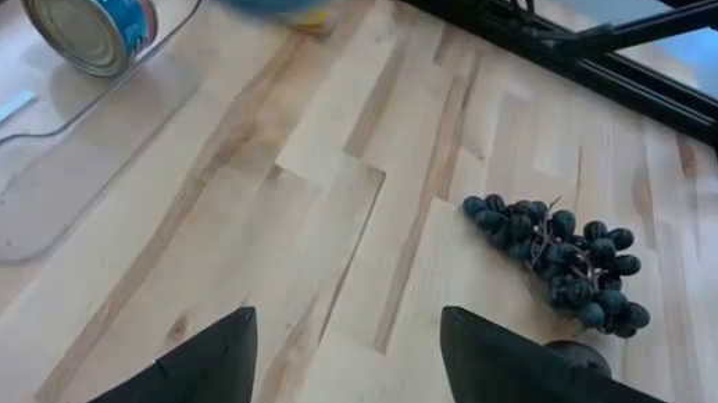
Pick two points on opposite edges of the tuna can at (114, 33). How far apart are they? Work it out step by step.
True span ≈ 8.6 cm
Opposite edges: (39, 33), (156, 33)
Span in pixels = 156 − 39 = 117 px
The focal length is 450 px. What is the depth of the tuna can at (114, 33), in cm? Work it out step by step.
Distance from the camera = focal length × true span / span in pixels = 450 × 8.6 / 117 = 33.1 cm
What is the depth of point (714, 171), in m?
0.515
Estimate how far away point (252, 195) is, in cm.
34.0
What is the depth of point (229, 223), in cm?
32.4
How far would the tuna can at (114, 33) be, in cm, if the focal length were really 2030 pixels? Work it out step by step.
Distance from the camera = focal length × true span / span in pixels = 2030 × 8.6 / 117 = 149.2 cm
